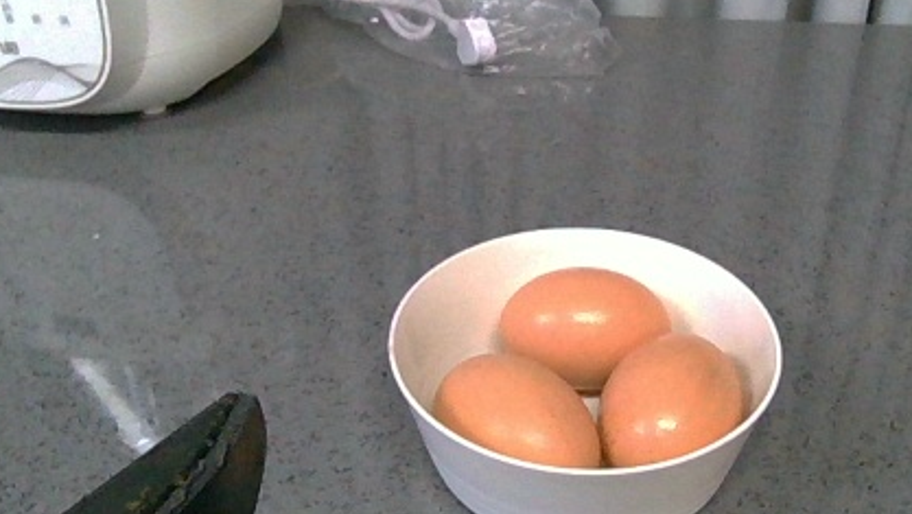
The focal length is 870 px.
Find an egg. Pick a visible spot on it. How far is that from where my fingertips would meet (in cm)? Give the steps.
Where the fingertips would meet: pixel (601, 427), depth ≈ 10.0 cm
Egg: pixel (674, 396), depth ≈ 24.6 cm
Forward = object depth − fingertip depth = 24.6 − 10.0 = 14.6 cm
Right of the fingertips ≈ 3.2 cm
Down from the fingertips ≈ 2.4 cm
Distance = √(forward² + right² + down²) = √(14.6² + 3.2² + 2.4²) = 15.1 cm
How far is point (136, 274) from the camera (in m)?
0.375
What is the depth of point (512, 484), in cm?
22.8
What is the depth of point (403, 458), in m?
0.282
